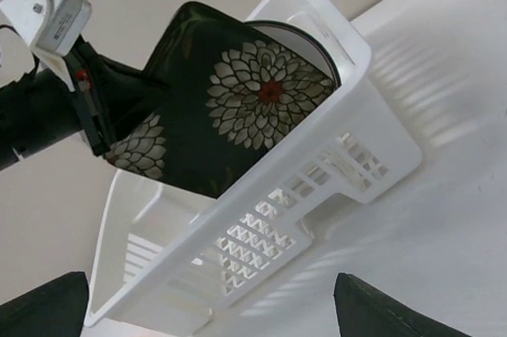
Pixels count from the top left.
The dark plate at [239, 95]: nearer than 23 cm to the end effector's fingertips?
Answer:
no
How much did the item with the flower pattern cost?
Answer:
Can't tell from the photo
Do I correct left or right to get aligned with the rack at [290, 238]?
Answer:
right
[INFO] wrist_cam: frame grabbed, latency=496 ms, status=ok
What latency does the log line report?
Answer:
496 ms
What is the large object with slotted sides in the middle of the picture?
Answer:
A white plastic basket or rack
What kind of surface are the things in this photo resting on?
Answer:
They are on a plain, pale surface with shadows falling across it.
